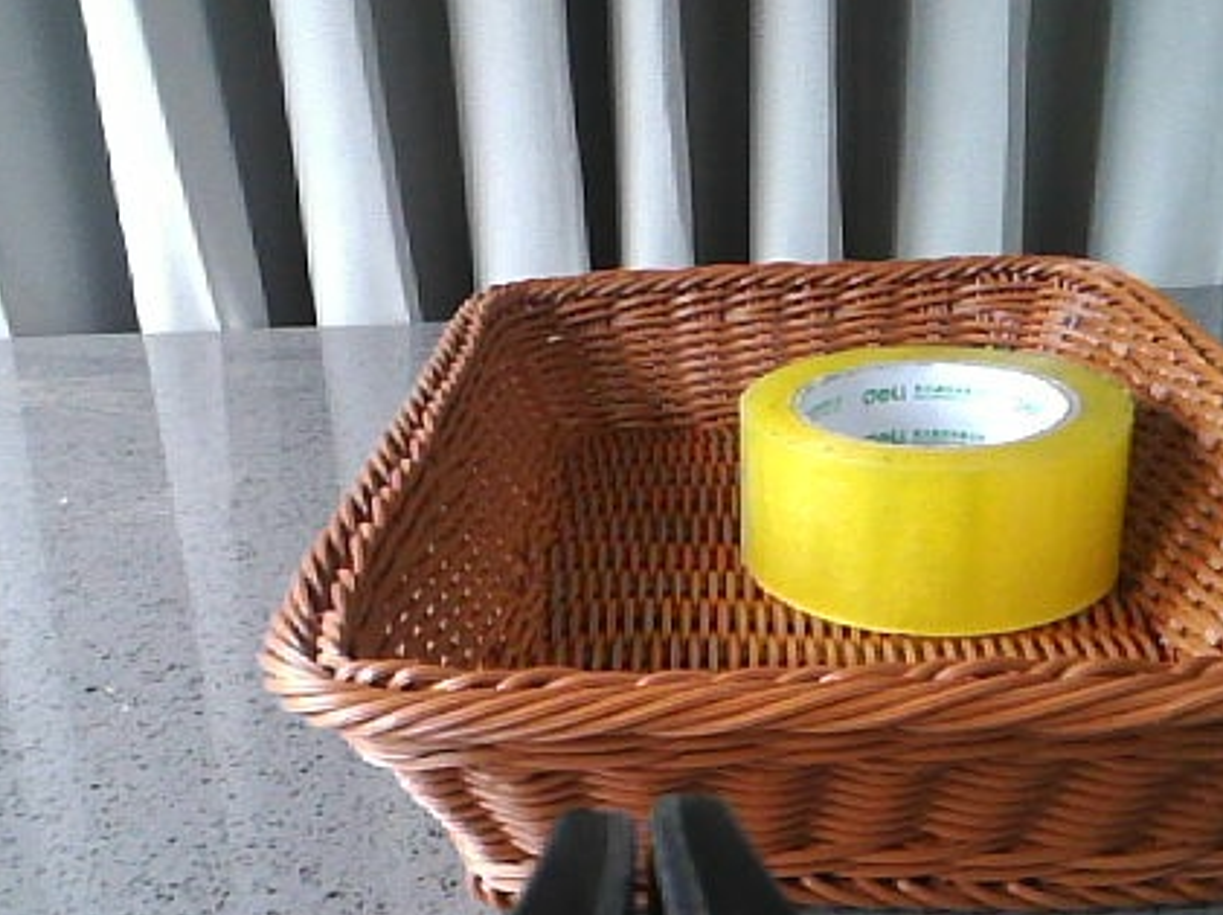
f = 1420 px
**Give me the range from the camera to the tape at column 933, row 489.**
14.2 inches

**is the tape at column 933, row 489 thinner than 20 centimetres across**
yes

